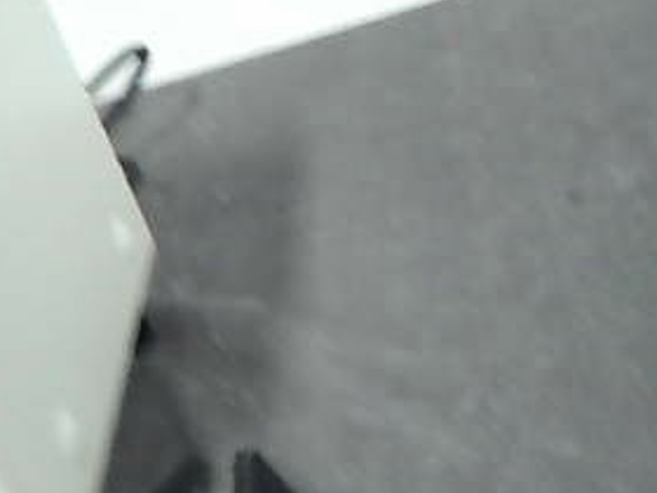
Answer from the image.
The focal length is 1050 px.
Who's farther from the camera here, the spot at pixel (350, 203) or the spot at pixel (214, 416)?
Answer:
The spot at pixel (350, 203).
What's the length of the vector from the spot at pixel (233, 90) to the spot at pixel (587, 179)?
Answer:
Approximately 11.3 inches.
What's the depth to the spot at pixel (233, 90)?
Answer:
Approximately 27.6 inches.
